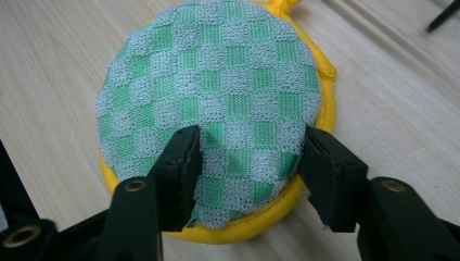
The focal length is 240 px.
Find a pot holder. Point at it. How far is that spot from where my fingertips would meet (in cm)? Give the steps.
Where the fingertips would meet: pixel (248, 144), depth ≈ 11.2 cm
Pot holder: pixel (220, 67), depth ≈ 10.6 cm
Forward = object depth − fingertip depth = 10.6 − 11.2 = -0.6 cm
Right of the fingertips ≈ -1.3 cm
Down from the fingertips ≈ -3.4 cm
Straight-line distance = √(forward² + right² + down²) = √((-0.6)² + (-1.3)² + (-3.4)²) = 3.7 cm
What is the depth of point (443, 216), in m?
0.104
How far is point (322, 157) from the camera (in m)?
0.074
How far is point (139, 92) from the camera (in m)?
0.111
